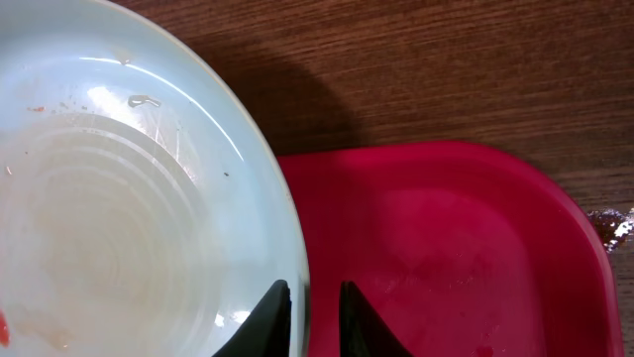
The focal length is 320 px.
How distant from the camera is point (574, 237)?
10.1 cm

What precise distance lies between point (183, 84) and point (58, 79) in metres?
0.051

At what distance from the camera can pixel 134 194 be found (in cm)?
11.6

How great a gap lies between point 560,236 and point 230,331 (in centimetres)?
11.5

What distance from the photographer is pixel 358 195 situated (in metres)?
0.120

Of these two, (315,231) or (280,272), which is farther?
(315,231)

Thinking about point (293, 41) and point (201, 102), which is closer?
point (201, 102)

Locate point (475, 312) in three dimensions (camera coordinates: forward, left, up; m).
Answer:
(0.112, -0.057, -0.048)

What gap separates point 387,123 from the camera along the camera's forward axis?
12.2 cm

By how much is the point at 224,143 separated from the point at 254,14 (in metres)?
0.061

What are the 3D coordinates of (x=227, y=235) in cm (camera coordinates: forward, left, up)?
(11.0, 3.0, -2.0)

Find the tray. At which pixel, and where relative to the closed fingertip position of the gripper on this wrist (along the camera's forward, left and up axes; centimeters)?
[466, 248], offset (1.8, -5.4, 1.0)

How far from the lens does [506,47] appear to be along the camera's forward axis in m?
0.115

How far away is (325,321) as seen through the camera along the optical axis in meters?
0.121

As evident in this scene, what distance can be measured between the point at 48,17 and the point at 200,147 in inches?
2.58

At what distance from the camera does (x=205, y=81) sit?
0.340ft

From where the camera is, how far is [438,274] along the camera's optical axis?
0.115 m
